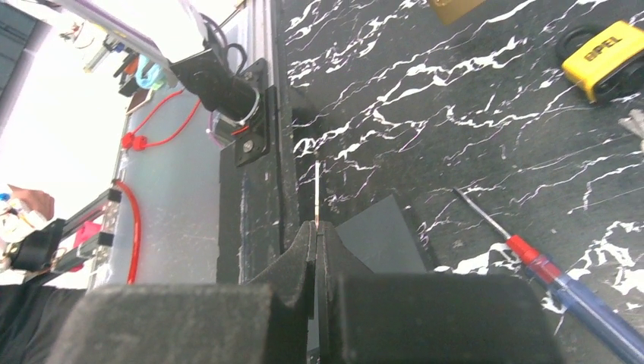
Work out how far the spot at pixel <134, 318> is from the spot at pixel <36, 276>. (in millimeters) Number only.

1156

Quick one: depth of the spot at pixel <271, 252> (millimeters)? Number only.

418

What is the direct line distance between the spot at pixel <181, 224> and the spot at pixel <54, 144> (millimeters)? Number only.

1313

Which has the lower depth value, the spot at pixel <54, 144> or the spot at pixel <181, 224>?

spot at pixel <181, 224>

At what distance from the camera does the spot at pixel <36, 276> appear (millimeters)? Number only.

877

